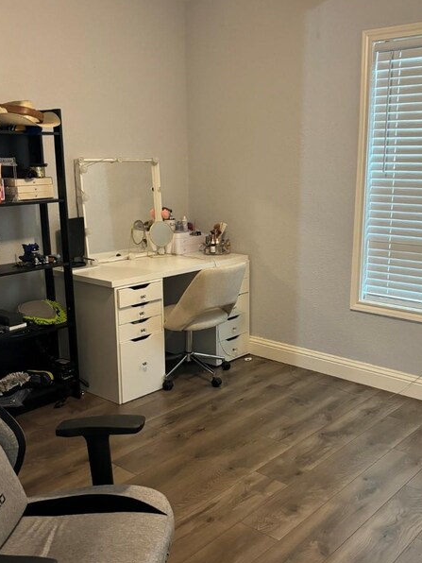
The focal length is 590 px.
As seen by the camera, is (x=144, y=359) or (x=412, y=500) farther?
(x=144, y=359)

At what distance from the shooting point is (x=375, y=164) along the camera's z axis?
11.6ft

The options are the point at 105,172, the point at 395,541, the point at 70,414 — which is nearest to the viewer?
the point at 395,541

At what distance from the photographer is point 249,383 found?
12.5 feet

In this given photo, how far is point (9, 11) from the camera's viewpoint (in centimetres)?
340

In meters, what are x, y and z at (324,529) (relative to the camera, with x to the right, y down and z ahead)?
(0.45, 0.99, 2.29)

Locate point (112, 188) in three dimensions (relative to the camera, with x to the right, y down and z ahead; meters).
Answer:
(-0.66, -0.63, 4.04)

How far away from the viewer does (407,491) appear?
2.54 metres

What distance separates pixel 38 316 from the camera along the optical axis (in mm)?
3411

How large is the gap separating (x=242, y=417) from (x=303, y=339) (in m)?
0.95

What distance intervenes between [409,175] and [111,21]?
2147 mm

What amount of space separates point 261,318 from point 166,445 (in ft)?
5.07

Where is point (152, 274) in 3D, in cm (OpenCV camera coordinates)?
(-35, -4, 358)

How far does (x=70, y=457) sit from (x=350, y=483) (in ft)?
4.44

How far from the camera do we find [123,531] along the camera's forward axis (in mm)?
1589

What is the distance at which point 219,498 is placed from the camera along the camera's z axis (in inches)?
98.9

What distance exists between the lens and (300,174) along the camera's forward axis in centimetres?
388

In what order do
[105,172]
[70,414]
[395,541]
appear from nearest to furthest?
[395,541], [70,414], [105,172]

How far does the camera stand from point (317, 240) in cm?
386

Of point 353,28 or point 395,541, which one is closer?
point 395,541

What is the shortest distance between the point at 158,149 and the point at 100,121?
21.0 inches

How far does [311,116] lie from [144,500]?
2.80m

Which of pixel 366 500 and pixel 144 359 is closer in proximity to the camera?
pixel 366 500
